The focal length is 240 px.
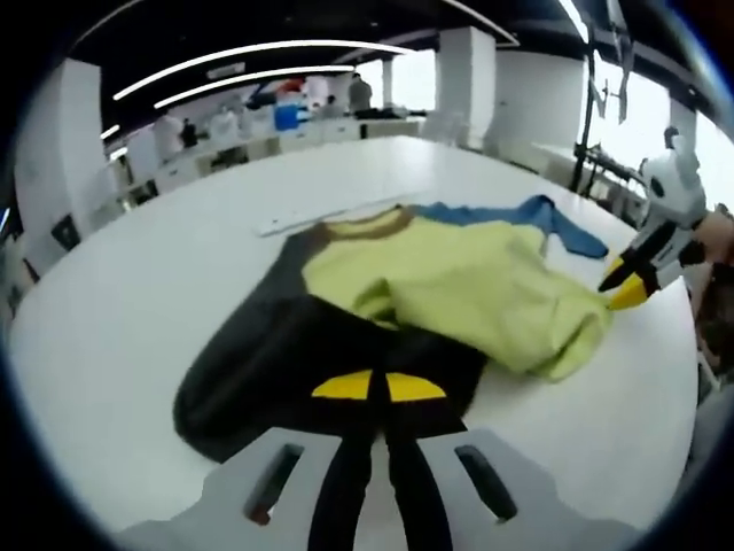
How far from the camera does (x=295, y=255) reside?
242 millimetres

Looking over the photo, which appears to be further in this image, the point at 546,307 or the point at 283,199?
the point at 283,199

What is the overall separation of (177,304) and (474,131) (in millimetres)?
4416

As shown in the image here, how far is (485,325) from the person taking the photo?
0.128 metres

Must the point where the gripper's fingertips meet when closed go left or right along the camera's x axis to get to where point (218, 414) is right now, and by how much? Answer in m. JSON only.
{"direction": "left", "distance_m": 0.089}

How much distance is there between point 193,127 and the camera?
377.1 centimetres

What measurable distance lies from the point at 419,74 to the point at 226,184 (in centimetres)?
560.7

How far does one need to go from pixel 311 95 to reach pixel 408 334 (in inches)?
255.82

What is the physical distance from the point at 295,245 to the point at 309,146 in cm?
209.6

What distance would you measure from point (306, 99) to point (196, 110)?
2970 mm

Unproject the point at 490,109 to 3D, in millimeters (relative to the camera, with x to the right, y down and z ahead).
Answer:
(2043, -2846, 3313)

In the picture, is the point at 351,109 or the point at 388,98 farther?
the point at 388,98

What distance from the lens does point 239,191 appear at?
1.529ft

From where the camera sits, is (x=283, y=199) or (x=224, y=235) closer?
(x=224, y=235)

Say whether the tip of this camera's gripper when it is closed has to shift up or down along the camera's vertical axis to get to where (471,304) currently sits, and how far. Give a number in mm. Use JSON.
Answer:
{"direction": "up", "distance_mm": 30}

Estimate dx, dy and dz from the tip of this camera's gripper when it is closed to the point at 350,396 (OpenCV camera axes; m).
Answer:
(-0.007, -0.001, -0.038)

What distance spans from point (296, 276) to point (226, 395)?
12.9 cm

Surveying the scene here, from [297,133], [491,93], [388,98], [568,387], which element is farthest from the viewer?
[388,98]

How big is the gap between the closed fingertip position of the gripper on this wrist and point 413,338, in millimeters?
29

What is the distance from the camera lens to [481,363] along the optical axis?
0.486 feet

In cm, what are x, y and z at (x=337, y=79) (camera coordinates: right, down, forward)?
(-96.5, -480.9, 476.9)

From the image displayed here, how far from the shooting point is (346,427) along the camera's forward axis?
0.066m

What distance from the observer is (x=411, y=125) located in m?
2.437

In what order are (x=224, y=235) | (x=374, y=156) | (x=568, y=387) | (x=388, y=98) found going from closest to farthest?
(x=568, y=387)
(x=224, y=235)
(x=374, y=156)
(x=388, y=98)

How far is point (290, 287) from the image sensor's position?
20.3 cm

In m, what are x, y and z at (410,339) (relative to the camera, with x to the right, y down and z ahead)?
(0.020, 0.040, 0.135)

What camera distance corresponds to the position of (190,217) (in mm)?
376
